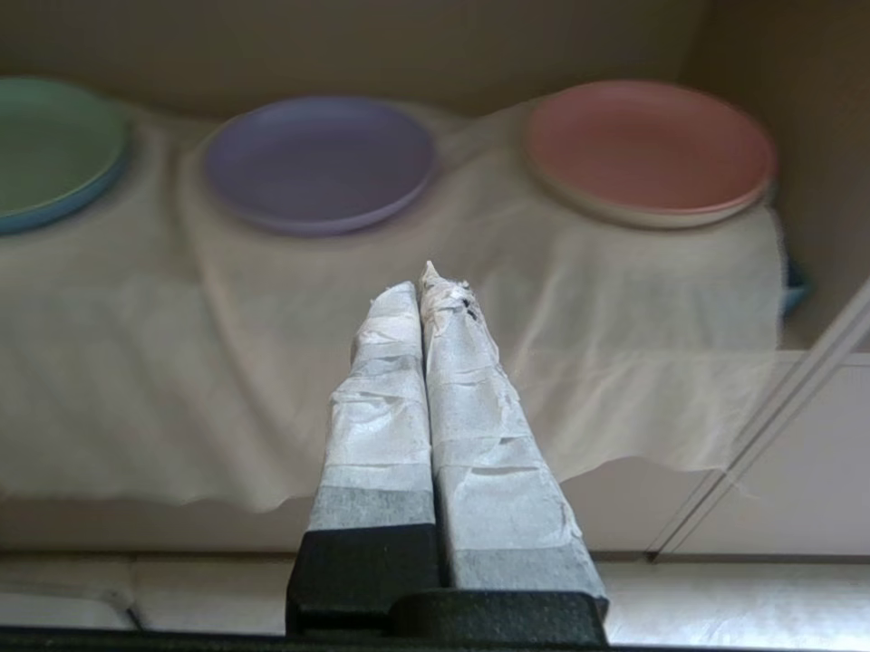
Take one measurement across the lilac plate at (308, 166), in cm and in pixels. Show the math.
Actual span: about 19.3 cm
Edges: (203, 171), (436, 162)
Apparent span = sqrt((436 - 203)^2 + (171 - 162)^2) = 233 px
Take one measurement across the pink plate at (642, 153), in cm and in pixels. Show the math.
Actual span: about 19.8 cm
Edges: (522, 140), (777, 168)
Apparent span = sqrt((777 - 522)^2 + (168 - 140)^2) = 257 px
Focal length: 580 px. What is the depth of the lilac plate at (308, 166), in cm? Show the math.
Distance from the camera = focal length * actual span / apparent span = 580 * 19.3 / 233 = 48.0 cm
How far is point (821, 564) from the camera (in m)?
0.774
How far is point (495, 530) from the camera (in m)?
0.072
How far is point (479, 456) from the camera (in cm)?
8.3
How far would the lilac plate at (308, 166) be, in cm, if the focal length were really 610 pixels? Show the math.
Distance from the camera = focal length * actual span / apparent span = 610 * 19.3 / 233 = 50.5 cm
